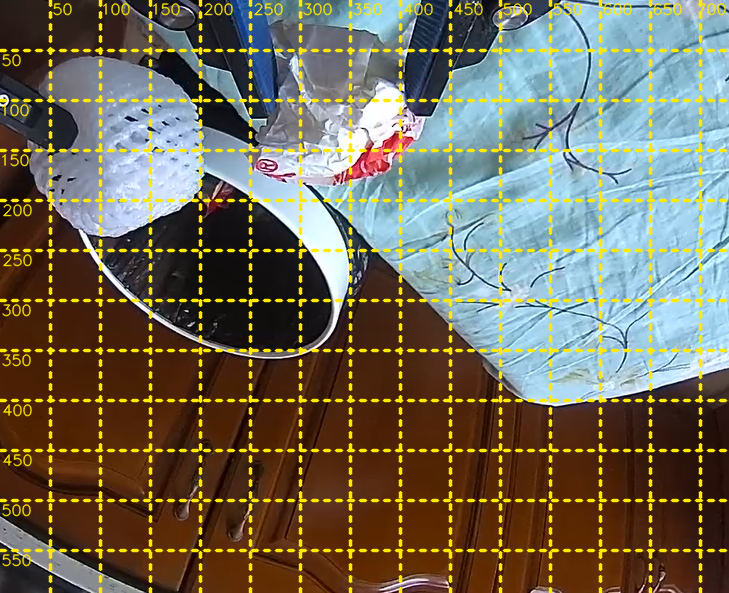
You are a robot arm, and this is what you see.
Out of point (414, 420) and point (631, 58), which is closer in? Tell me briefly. It looks like point (631, 58) is nearer.
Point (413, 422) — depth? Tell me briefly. I'd say 71.7 cm.
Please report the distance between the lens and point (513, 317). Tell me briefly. The depth is 30.2 cm.
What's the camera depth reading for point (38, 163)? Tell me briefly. Looks like 16.3 cm.
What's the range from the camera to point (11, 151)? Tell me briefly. Depth: 56.6 cm.
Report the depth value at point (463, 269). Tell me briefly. The depth is 27.4 cm.
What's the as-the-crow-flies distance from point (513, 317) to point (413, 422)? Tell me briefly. Roughly 45.4 cm in a straight line.
